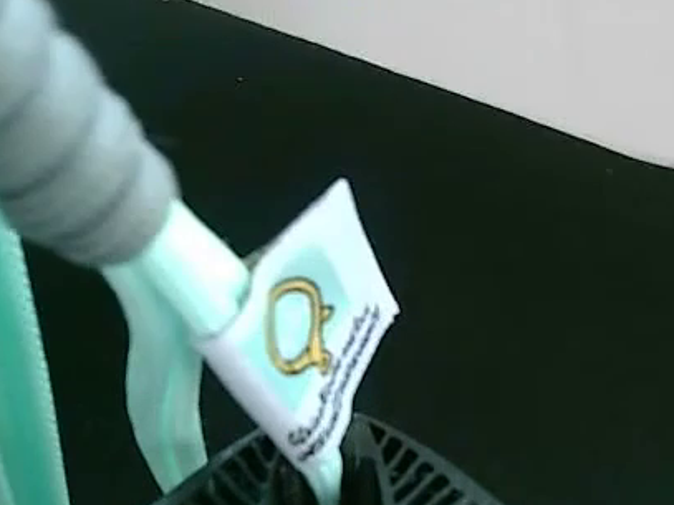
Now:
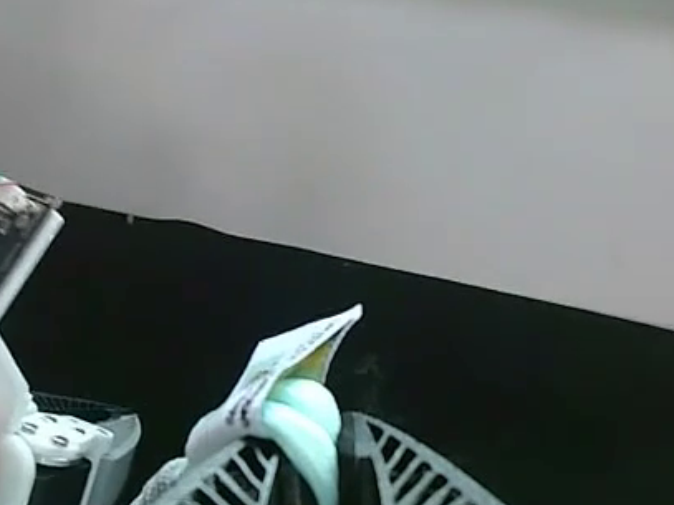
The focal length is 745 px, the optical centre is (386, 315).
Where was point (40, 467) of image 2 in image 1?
out of view
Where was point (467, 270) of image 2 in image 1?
[362, 35]
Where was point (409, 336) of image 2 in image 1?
[265, 118]
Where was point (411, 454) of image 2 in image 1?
on the gripper
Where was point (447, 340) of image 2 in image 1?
[322, 131]
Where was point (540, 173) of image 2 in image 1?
out of view
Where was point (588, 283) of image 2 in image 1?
[533, 75]
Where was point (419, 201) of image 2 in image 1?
out of view
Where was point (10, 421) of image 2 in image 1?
out of view
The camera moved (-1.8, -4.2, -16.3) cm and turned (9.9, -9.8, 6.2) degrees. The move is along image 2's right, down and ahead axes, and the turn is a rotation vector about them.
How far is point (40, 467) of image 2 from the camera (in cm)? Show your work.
Same point in image 1: out of view, so can't triangulate
Depth by eye ~ 27.0 cm
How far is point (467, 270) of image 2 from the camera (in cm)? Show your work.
Same point in image 1: (362, 35)
Lens distortion: small
Corrected for the turn = (362, 35) rotated by (-9.9, 9.8, -6.2) degrees = (466, 170)
Parallax in y = 170 - 270 = -100 px
Pixels from centre = 170 - 315 = -145 px
Depth = (focal length * move down - pixels from centre * move ahead) / parallax = (745 * (-4.2) - (-145) * (-16.3)) / (-100) = (-3129 - 2363.5) / (-100) = -5492.5 / (-100) = 54.9 cm
